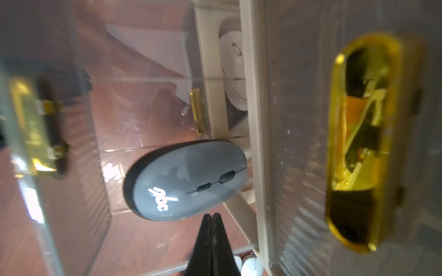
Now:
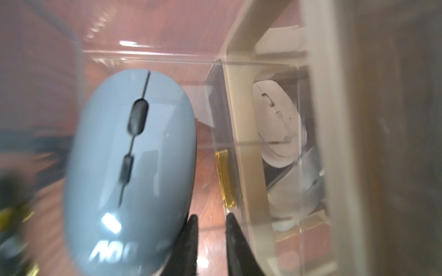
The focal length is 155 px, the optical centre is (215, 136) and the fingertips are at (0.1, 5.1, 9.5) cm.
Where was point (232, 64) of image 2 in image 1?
[202, 7]
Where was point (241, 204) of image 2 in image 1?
[209, 131]
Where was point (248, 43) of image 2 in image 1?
out of view
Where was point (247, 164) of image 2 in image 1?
[213, 98]
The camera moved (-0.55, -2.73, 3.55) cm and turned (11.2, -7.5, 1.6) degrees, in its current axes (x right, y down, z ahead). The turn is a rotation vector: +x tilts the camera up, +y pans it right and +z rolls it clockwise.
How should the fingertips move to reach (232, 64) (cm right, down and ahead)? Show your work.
In image 1: (202, 7)
Lens distortion: small, but non-square pixels can throw off triangulation
Depth by eye: about 11.0 cm
Right of the camera: about 1.2 cm
Down from the camera: about -4.8 cm
From the fingertips = (right, down, depth) - fingertips = (1.2, -4.8, 11.0) - (0.1, 5.1, 9.5) = (1.1, -9.9, 1.5) cm
Is that point where the fingertips would close? no
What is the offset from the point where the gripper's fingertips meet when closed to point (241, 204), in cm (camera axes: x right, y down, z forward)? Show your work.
In image 1: (209, 131)
Lens distortion: small, but non-square pixels can throw off triangulation
Depth by eye: about 12.0 cm
Right of the camera: about 2.0 cm
Down from the camera: about 4.9 cm
From the fingertips = (right, down, depth) - fingertips = (2.0, 4.9, 12.0) - (0.1, 5.1, 9.5) = (1.9, -0.2, 2.5) cm
Is that point where the fingertips would close? no
